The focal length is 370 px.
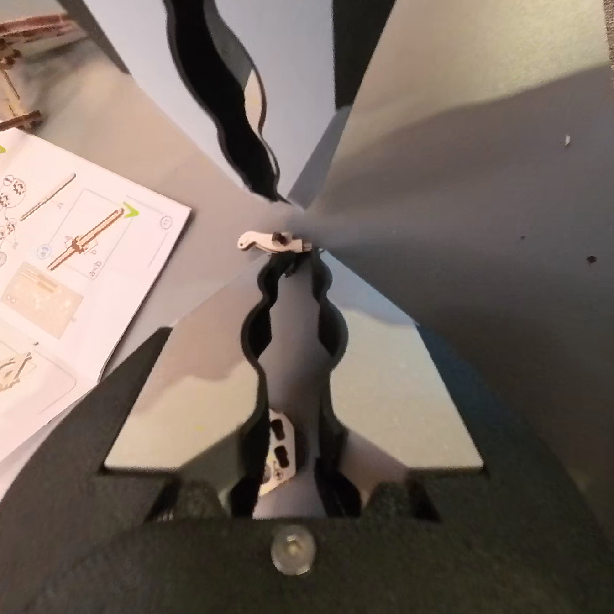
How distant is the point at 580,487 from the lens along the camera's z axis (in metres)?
0.127

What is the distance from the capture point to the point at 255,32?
0.073m

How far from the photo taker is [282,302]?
154 millimetres

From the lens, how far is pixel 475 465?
65 millimetres

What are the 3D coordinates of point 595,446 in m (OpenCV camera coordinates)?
(0.096, 0.046, 0.128)

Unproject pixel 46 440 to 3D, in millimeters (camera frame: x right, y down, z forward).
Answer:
(-48, 24, 67)

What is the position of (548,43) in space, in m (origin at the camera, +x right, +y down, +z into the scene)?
(0.099, -0.109, 0.150)

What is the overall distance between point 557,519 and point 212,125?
0.380 feet

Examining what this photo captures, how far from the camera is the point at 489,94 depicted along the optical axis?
152mm

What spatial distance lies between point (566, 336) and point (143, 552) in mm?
144

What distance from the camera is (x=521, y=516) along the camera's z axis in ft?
0.192

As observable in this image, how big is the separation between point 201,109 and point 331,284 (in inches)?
2.42

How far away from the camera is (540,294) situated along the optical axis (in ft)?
0.452

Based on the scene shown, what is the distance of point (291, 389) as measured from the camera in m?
0.148

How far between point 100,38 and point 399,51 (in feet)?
0.416

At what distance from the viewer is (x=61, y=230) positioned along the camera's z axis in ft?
0.576
